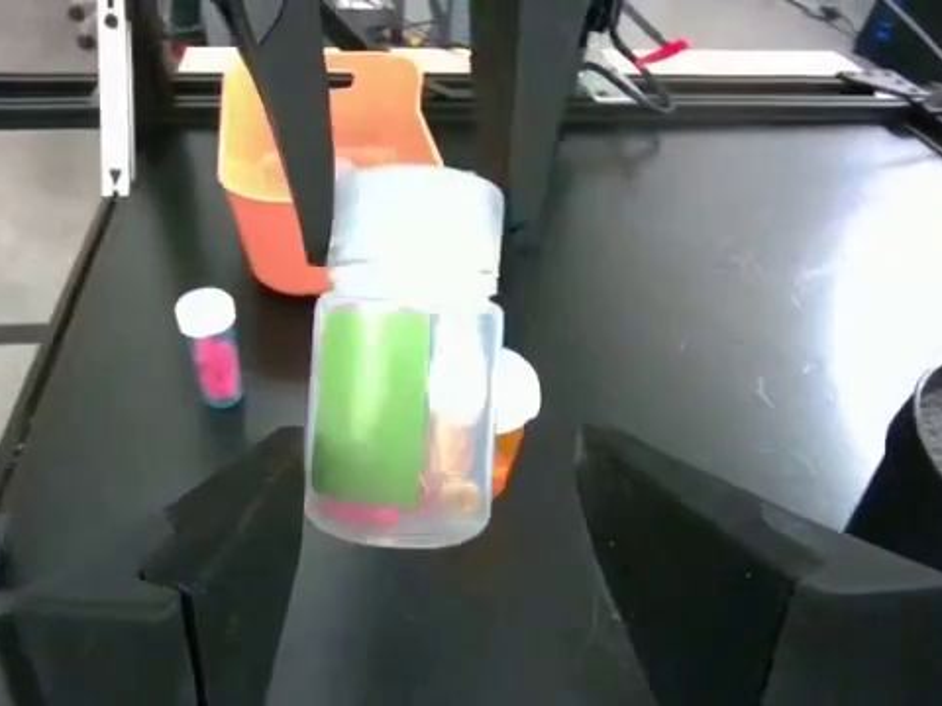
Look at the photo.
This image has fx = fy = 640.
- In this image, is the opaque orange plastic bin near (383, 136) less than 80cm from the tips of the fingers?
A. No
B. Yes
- B
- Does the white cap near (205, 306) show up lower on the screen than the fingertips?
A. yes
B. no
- B
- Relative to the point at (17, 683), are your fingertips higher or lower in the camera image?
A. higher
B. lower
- A
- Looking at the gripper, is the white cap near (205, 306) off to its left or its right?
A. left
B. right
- A
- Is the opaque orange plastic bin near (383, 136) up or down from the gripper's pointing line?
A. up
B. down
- A
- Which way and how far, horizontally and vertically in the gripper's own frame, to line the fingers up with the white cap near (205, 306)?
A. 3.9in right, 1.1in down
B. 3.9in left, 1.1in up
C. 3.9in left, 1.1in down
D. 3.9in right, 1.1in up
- C
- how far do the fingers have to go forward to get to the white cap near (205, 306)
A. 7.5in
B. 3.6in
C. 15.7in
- A
